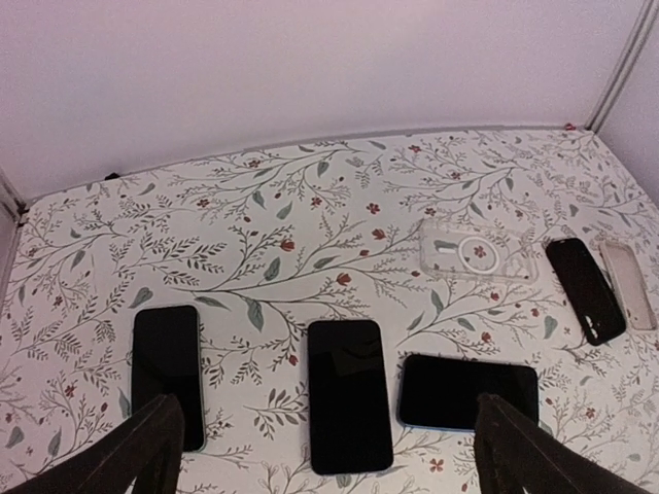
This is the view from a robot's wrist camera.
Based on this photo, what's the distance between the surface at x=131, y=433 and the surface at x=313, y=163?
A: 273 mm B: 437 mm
B
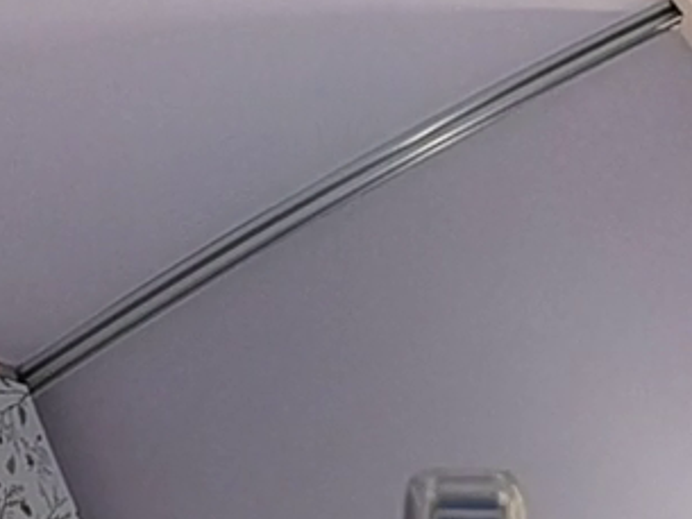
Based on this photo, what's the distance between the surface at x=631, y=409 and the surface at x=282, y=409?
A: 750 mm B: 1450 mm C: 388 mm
C
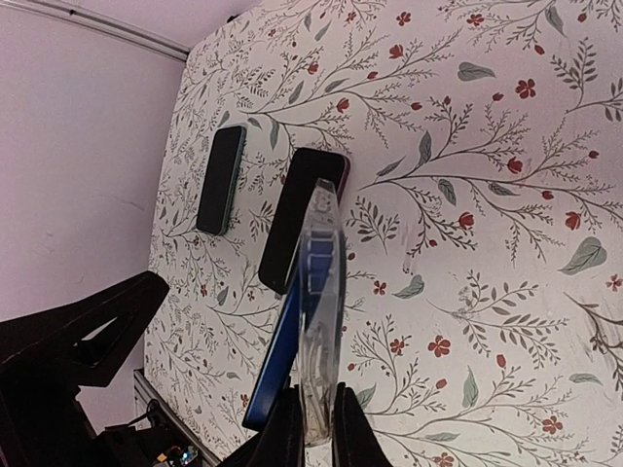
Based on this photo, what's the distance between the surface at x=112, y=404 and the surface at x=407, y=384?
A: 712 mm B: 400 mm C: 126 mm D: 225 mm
A
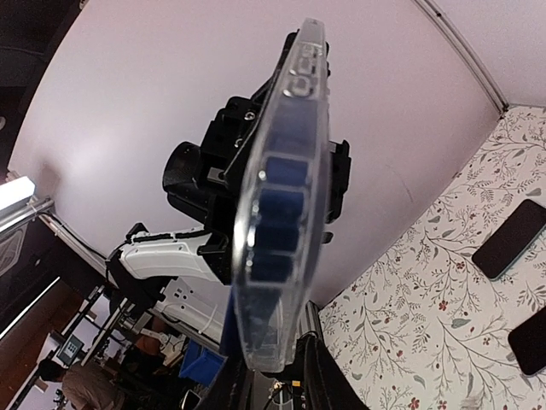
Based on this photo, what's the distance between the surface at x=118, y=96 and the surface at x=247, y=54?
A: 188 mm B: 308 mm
B
